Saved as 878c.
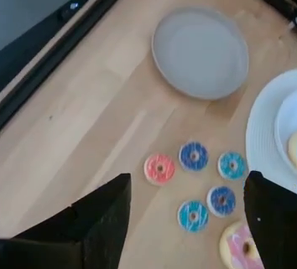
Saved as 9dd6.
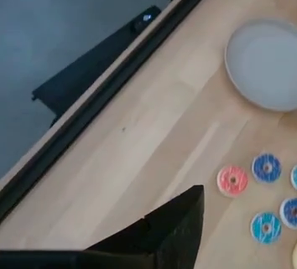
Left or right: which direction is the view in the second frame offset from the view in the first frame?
Left.

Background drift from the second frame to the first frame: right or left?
Left.

